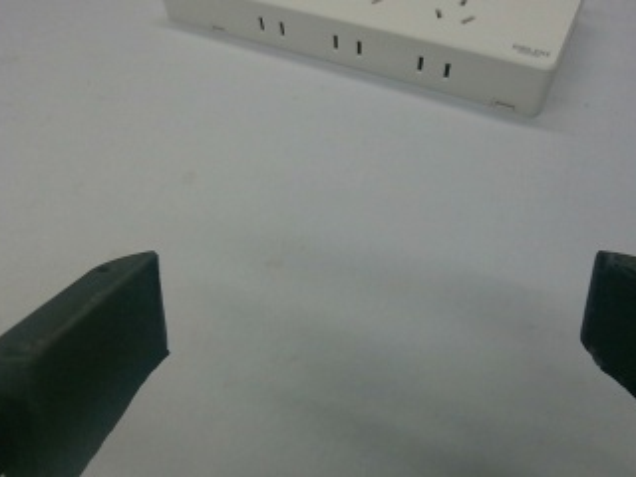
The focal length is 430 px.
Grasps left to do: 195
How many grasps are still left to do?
195 grasps
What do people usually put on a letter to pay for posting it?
A postage stamp
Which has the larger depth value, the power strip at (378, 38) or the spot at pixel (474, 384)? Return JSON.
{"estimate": "power strip at (378, 38)"}
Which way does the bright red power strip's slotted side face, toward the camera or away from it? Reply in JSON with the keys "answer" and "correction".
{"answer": "toward the camera", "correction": "the power strip is white, not bright red"}
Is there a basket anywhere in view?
No, there's no basket.
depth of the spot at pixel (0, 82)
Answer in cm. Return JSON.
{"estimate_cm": 24.3}
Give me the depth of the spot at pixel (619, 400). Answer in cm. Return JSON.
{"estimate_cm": 12.0}
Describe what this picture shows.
Two dark gripper fingers reach in from the left and right over a pale surface, with part of a white power strip at the top.
